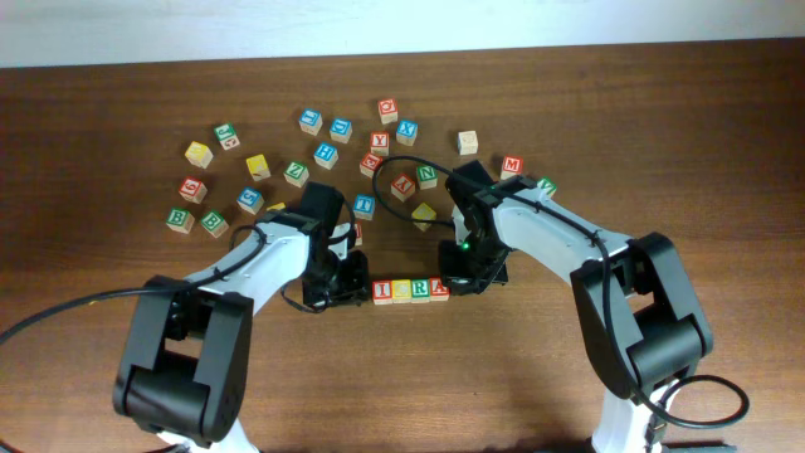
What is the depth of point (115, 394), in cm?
47.3
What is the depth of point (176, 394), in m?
0.469
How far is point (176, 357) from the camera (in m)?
0.495
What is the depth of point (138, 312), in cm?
47.9
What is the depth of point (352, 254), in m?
0.845
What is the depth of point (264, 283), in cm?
56.6
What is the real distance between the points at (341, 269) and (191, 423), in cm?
36.5
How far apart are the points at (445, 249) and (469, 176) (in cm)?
12.5
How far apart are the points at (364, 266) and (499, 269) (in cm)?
20.0
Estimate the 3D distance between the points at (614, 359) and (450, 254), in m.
0.369
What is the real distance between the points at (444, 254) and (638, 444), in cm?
34.9
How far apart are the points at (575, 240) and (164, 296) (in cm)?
37.5
